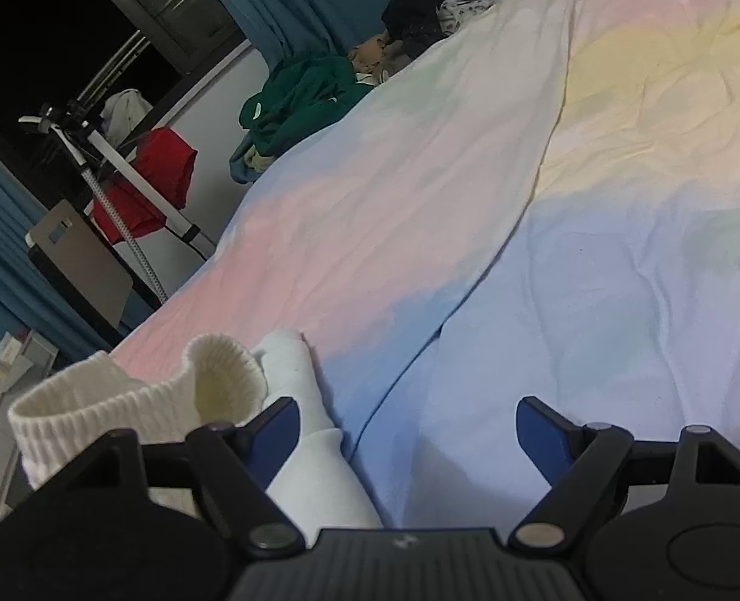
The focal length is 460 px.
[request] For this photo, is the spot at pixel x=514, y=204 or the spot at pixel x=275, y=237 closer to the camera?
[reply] spot at pixel x=514, y=204
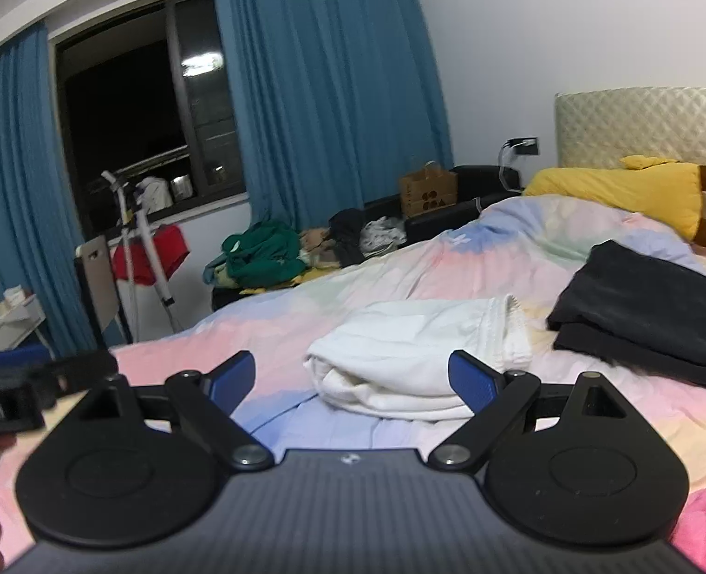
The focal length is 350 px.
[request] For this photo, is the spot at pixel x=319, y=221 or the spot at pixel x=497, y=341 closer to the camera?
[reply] spot at pixel x=497, y=341
